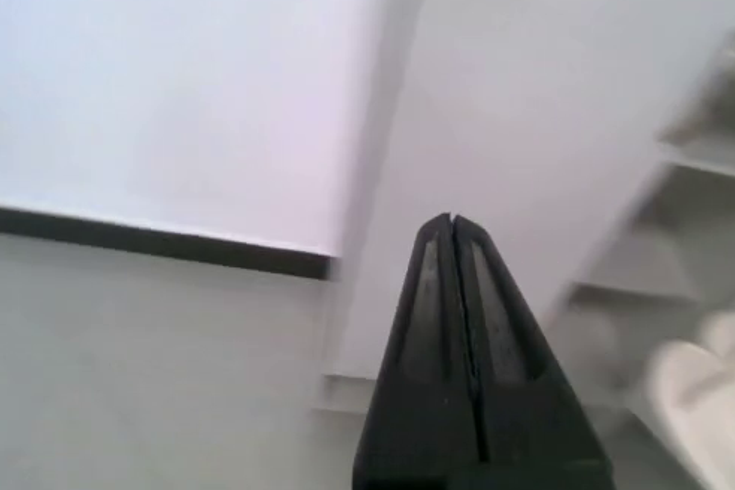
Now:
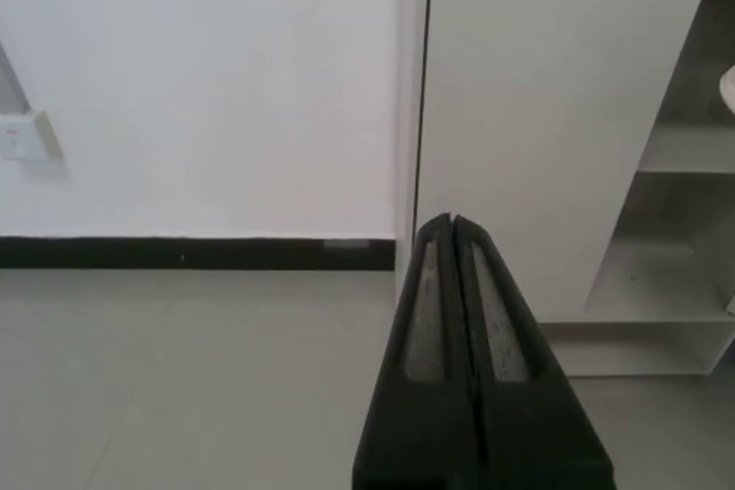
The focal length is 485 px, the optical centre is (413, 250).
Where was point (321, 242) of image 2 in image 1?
[256, 248]
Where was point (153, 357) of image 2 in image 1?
[74, 342]
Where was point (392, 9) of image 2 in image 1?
[346, 66]
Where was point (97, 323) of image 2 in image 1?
[20, 297]
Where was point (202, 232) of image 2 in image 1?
[134, 219]
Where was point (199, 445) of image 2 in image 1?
[111, 438]
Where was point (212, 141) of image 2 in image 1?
[149, 146]
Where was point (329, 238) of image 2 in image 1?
[264, 245]
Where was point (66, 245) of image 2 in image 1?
out of view
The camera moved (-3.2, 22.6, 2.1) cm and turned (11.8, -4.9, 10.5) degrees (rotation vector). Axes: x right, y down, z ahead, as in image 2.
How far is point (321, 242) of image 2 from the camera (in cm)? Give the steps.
In image 1: (256, 248)
Lens distortion: small
Corrected for the turn = (256, 248) rotated by (-11.8, 4.9, -10.5) degrees = (309, 373)
Shift in y = 373 - 242 = 131 px
Pixels from centre = 373 - 250 = 123 px
Depth = (focal length * move down - pixels from centre * move ahead) / shift = (485 * 22.6 - 123 * 2.1) / 131 = (10961 - 258.3) / 131 = 10702.7 / 131 = 81.7 cm
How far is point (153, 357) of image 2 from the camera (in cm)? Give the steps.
In image 1: (74, 342)
Lens distortion: small
Corrected for the turn = (74, 342) rotated by (-11.8, 4.9, -10.5) degrees = (142, 502)
Shift in y = 502 - 357 = 145 px
Pixels from centre = 502 - 250 = 252 px
Depth = (focal length * move down - pixels from centre * move ahead) / shift = (485 * 22.6 - 252 * 2.1) / 145 = (10961 - 529.2) / 145 = 10431.8 / 145 = 71.9 cm
